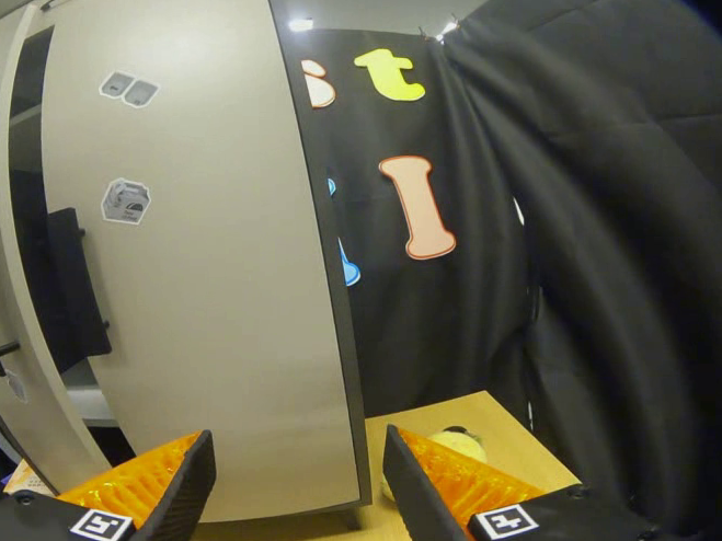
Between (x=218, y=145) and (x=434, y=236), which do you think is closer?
(x=218, y=145)

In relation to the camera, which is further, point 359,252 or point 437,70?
point 437,70

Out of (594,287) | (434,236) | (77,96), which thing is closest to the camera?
(77,96)

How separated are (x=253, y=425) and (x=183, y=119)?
13.10 inches

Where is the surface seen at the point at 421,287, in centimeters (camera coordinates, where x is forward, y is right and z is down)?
(86.9, 15.2, 4.7)

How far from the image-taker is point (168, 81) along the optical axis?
0.233 m

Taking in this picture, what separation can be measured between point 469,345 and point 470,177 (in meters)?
0.532

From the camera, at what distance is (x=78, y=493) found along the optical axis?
59mm

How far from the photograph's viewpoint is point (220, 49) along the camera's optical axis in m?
0.244

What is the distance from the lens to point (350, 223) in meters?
0.807

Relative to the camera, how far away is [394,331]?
842 millimetres

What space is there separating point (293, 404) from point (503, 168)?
3.091 ft

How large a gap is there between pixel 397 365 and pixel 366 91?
86.7 cm

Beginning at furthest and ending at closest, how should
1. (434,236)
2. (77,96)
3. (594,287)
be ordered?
(434,236) > (594,287) > (77,96)

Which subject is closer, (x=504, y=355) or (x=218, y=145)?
(x=218, y=145)

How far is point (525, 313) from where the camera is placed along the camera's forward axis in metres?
0.938

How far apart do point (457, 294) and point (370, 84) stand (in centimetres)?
73.1

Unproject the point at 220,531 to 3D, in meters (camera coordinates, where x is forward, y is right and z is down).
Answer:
(0.388, -0.205, 0.491)

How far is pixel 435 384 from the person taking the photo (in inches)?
35.23

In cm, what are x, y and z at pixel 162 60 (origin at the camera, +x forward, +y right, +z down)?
(22.6, -16.6, -22.4)

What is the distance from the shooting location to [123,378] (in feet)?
0.827

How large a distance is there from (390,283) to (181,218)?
0.623 m

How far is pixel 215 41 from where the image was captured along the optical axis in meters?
0.241
